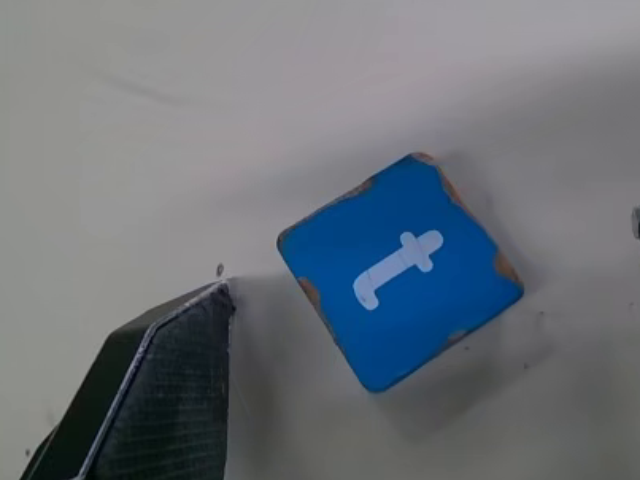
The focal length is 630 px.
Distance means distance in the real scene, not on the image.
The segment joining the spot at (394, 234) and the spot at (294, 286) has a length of 22mm.
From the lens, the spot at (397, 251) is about 99mm away.
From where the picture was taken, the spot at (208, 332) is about 93mm away.
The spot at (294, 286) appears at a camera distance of 111mm.
